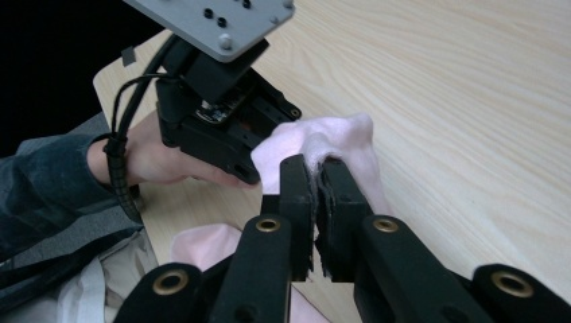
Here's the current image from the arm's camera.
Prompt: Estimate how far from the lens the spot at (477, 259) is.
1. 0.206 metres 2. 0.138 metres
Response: 1. 0.206 metres

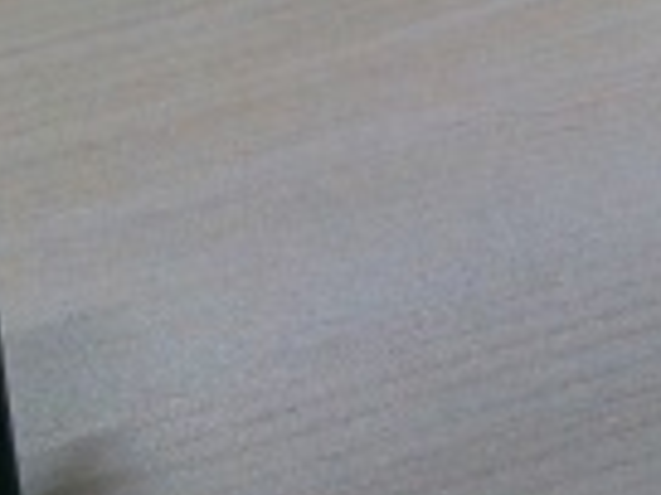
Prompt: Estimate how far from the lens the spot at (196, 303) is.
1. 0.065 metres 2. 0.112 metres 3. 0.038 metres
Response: 2. 0.112 metres

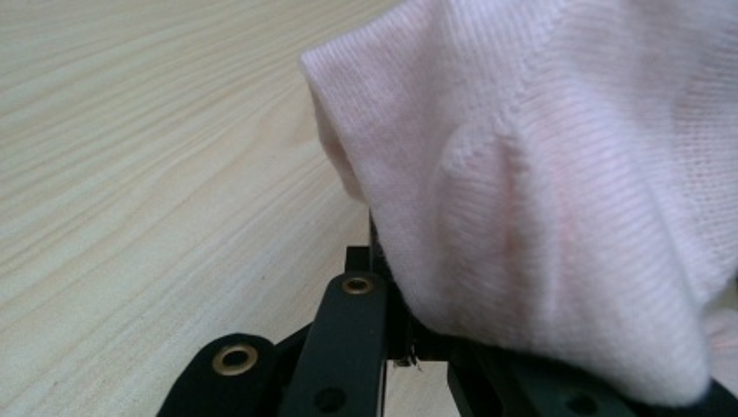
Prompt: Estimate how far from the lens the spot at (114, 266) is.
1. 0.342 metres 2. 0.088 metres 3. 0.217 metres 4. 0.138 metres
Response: 4. 0.138 metres

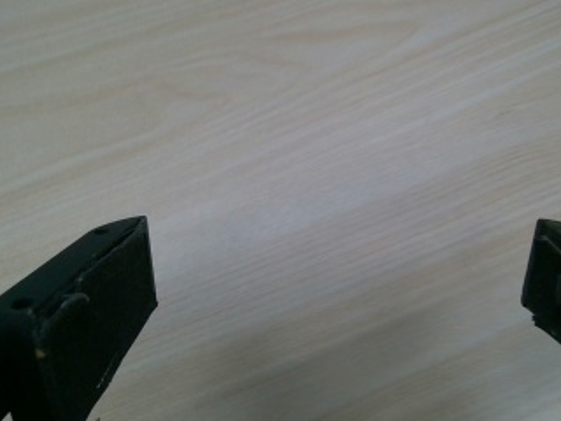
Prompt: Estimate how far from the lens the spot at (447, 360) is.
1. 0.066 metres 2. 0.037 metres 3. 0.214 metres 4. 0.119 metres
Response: 4. 0.119 metres

